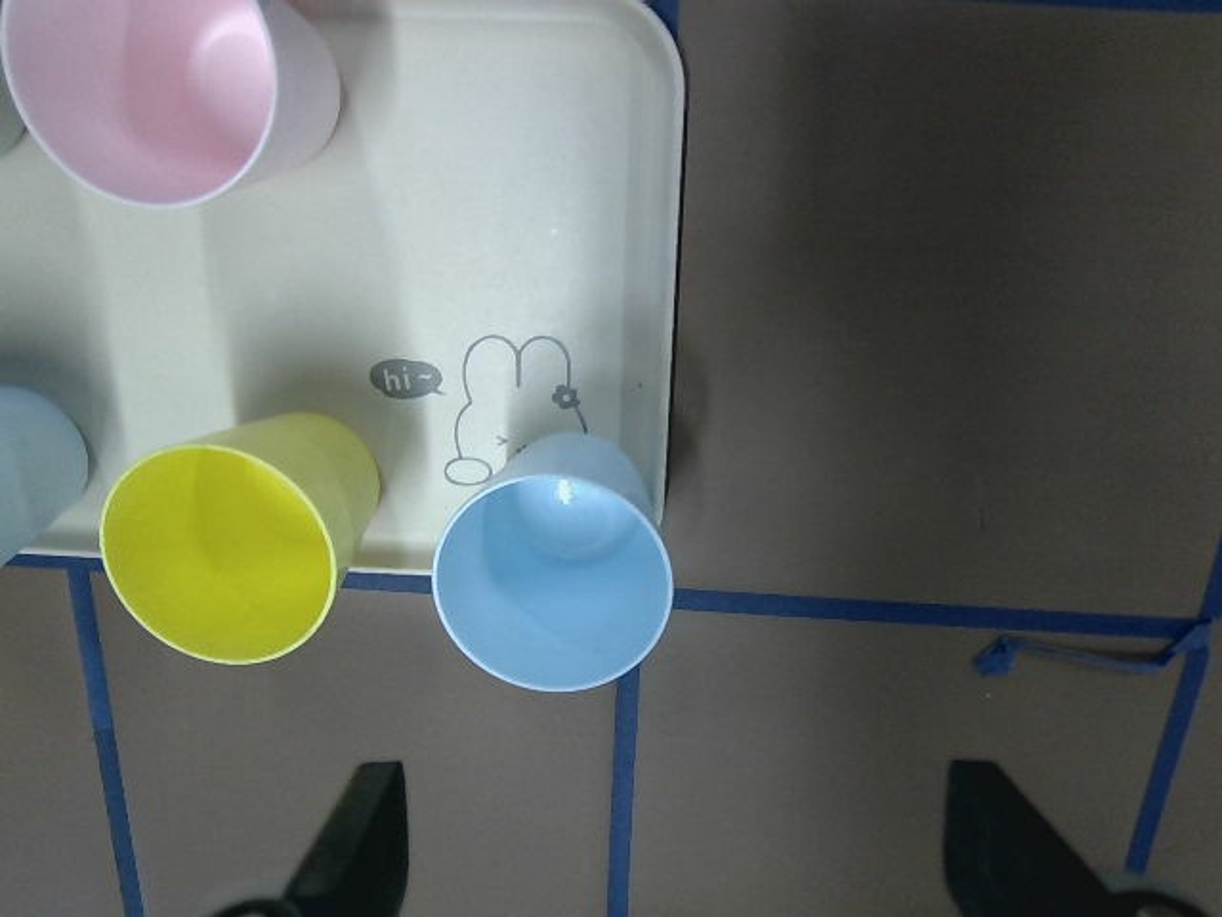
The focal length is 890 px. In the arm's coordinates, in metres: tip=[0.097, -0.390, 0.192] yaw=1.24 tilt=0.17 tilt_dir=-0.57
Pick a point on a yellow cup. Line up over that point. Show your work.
Yellow cup: at (231, 526)
Going straight down, the gripper lands at: (669, 475)
Offset right in the picture ≈ -0.162 m
Offset up in the picture ≈ -0.010 m
Picture right, in the arm's axes = (cos(yaw), sin(yaw)) = (cos(1.24), sin(1.24)) = (0.325, 0.946)
Picture up, in the arm's axes = (-sin(yaw), cos(yaw)) = (-0.946, 0.325)
Move = offset right × picture right + offset up × picture up = -0.162 × (0.325, 0.946) + (-0.010) × (-0.946, 0.325) = (-0.043, -0.157) m
Goal = tip + move = (0.097, -0.390) + (-0.043, -0.157) = (0.054, -0.547) m
Distance to move = √((-0.043)² + (-0.157)²) = 0.163 m
Lined up already (within 0.02 m)? 0.163 ≥ 0.02, so no
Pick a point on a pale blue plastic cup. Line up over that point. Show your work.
Pale blue plastic cup: at (44, 459)
Going straight down, the gripper lands at: (669, 475)
Offset right in the picture ≈ -0.232 m
Offset up in the picture ≈ 0.014 m
Picture right, in the arm's axes = (cos(yaw), sin(yaw)) = (cos(1.24), sin(1.24)) = (0.325, 0.946)
Picture up, in the arm's axes = (-sin(yaw), cos(yaw)) = (-0.946, 0.325)
Move = offset right × picture right + offset up × picture up = -0.232 × (0.325, 0.946) + 0.014 × (-0.946, 0.325) = (-0.089, -0.215) m
Goal = tip + move = (0.097, -0.390) + (-0.089, -0.215) = (0.008, -0.605) m
Distance to move = √((-0.089)² + (-0.215)²) = 0.233 m
Lined up already (within 0.02 m)? 0.233 ≥ 0.02, so no
